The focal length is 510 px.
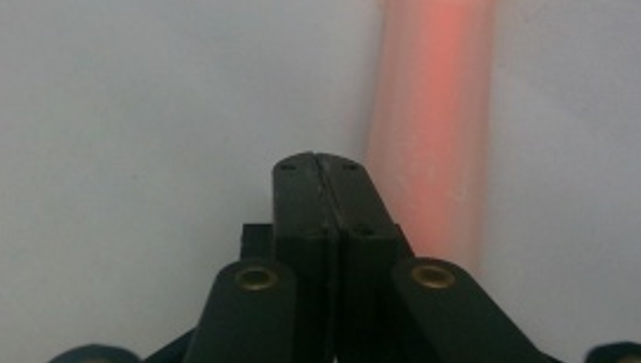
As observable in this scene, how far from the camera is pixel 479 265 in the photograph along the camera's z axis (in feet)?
0.389

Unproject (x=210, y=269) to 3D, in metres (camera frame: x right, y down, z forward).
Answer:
(-0.024, 0.019, 0.112)

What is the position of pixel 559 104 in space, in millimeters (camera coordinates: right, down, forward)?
(61, -20, 137)

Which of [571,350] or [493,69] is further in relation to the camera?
[493,69]

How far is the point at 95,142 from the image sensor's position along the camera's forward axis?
0.120 meters

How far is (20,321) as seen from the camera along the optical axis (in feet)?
0.337

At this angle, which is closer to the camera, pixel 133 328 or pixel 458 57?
pixel 133 328

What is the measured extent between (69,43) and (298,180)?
83 millimetres

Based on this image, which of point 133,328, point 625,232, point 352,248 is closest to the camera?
point 352,248

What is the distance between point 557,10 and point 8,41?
152mm

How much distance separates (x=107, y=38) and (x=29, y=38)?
2.1 cm

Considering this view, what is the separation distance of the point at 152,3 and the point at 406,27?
6.9 centimetres

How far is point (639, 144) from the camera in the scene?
13.5 centimetres

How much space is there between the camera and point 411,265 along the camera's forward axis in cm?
7.4

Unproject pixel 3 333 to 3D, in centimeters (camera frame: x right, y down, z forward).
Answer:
(-6.6, 3.2, 10.2)

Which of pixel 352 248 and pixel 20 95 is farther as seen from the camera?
pixel 20 95

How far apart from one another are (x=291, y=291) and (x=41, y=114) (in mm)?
90

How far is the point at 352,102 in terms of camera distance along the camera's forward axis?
0.131 m

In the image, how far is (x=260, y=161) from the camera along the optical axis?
123 millimetres

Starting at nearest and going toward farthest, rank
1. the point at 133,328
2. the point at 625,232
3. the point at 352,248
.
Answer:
the point at 352,248, the point at 133,328, the point at 625,232

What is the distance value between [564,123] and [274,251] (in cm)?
9.3

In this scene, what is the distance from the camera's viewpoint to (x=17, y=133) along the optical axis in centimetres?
11.9

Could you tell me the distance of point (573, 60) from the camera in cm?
14.3
